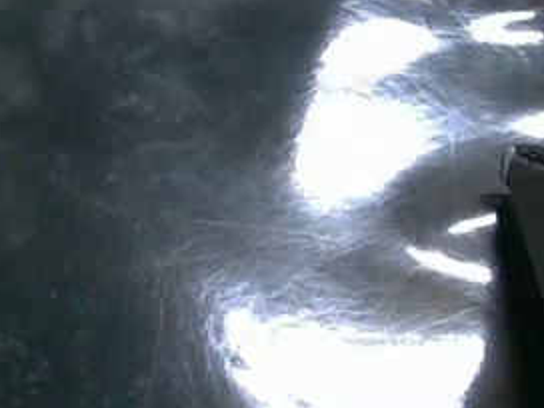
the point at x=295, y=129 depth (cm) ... 11.4
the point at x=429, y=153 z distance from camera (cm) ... 11.4
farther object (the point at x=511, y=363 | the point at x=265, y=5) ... point at x=265, y=5
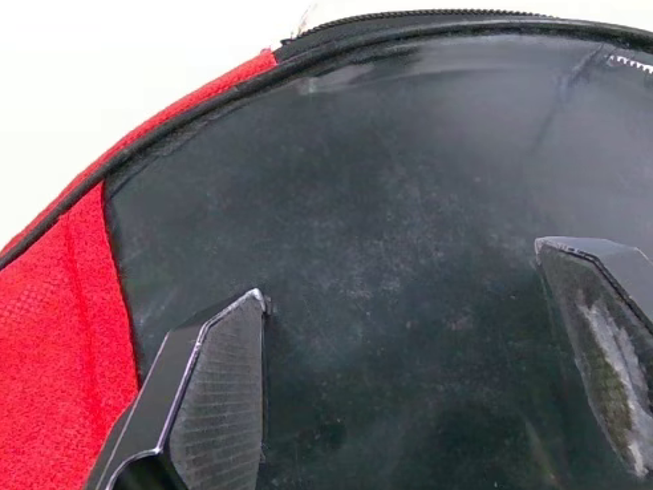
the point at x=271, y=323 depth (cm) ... 10.9
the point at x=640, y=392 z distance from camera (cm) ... 6.7
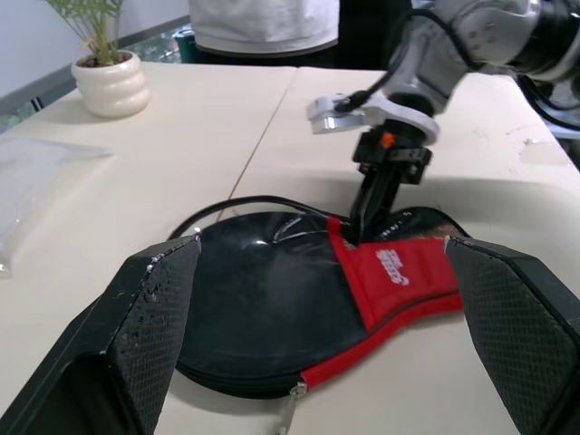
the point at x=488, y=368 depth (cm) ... 8.2
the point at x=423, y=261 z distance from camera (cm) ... 28.7
